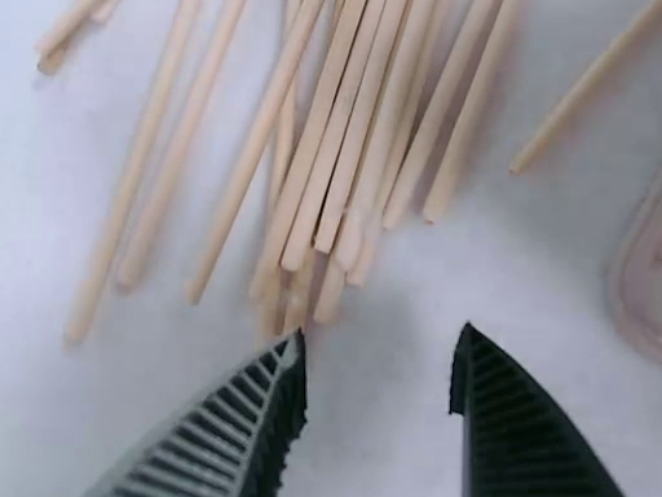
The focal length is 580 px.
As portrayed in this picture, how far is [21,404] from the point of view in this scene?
19.0 cm

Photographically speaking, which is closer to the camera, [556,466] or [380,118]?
[556,466]

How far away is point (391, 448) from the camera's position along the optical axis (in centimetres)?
15.7

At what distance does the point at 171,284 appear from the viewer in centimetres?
18.3

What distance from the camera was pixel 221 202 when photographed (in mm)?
181

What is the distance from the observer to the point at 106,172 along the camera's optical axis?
0.195 metres

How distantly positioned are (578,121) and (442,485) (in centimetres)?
10.2

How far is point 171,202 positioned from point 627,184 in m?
0.133

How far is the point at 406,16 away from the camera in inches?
6.83

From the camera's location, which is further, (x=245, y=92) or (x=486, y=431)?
(x=245, y=92)

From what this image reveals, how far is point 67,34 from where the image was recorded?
0.205 m

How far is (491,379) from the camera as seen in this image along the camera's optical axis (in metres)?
0.111

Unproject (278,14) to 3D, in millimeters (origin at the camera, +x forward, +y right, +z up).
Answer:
(188, -17, 75)

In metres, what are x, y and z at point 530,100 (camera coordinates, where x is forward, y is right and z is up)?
(0.159, 0.055, 0.041)

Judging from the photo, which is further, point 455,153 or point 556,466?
point 455,153

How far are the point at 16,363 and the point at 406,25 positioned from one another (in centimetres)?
16.3

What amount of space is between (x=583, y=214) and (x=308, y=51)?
3.73 inches

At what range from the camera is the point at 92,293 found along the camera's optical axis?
0.189m

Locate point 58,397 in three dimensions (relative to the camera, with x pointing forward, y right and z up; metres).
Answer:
(0.187, -0.086, -0.047)

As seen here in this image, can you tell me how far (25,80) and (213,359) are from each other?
0.123 m

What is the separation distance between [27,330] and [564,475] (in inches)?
6.75
